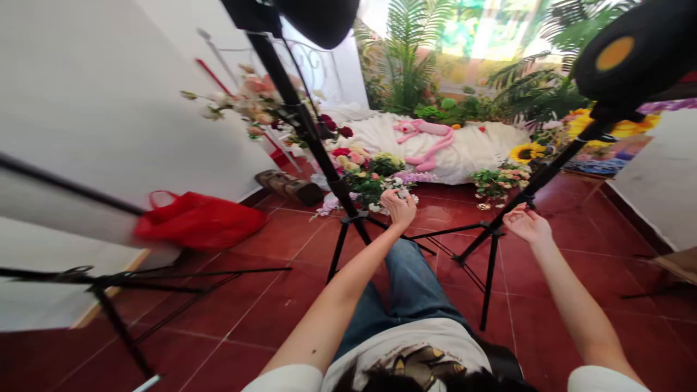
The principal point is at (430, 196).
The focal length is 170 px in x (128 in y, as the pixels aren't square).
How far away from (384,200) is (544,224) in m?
0.407

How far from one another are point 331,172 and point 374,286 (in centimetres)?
65.8

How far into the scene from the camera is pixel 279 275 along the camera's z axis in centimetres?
106.9

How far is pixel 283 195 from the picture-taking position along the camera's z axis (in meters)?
1.488

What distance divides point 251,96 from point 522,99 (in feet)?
5.037

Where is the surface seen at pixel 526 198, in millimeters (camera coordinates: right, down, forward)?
(276, 7, 500)

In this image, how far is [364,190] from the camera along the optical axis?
121.2cm

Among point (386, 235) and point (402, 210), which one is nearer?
point (386, 235)

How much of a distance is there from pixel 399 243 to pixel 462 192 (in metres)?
1.415

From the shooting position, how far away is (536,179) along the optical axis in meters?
0.445

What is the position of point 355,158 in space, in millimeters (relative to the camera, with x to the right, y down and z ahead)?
(-564, -376, 1296)

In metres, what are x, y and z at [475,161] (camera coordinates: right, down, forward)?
(0.384, -0.404, 1.506)

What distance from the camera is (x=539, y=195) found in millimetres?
2485

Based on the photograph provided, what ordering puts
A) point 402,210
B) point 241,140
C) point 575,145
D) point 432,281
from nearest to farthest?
point 575,145, point 402,210, point 432,281, point 241,140

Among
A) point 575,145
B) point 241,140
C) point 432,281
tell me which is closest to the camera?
point 575,145

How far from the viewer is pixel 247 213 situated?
1.194m

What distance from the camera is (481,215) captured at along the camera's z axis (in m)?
1.621

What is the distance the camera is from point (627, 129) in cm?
88.4

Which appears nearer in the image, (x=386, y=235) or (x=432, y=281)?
(x=386, y=235)

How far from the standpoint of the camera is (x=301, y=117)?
0.961 ft

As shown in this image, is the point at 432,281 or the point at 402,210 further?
the point at 432,281

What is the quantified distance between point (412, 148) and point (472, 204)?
3.029 feet

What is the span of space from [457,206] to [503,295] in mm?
1001
